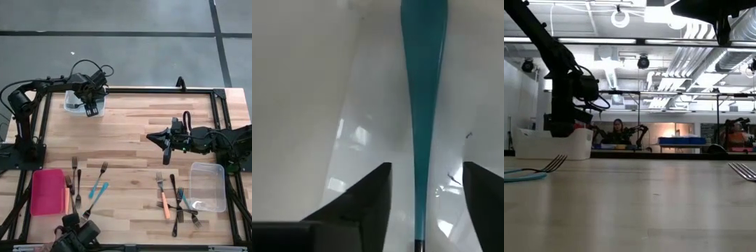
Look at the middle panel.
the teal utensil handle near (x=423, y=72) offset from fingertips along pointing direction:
0.9 centimetres.
